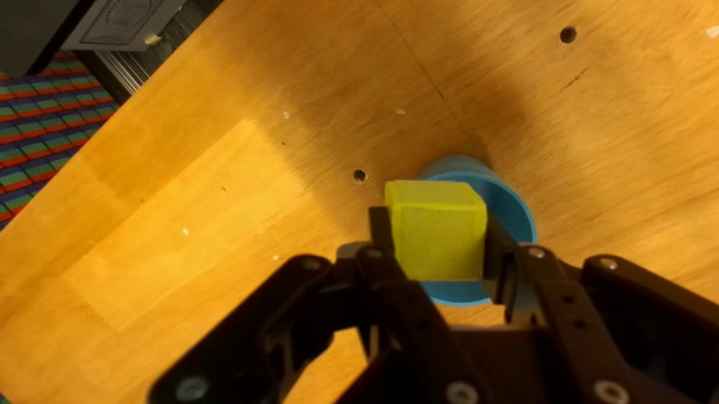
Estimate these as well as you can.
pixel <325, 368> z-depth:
371 mm
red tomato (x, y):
no red tomato in view
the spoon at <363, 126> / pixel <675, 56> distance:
no spoon in view
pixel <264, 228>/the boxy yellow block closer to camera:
the boxy yellow block
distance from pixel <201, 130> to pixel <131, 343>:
239 mm
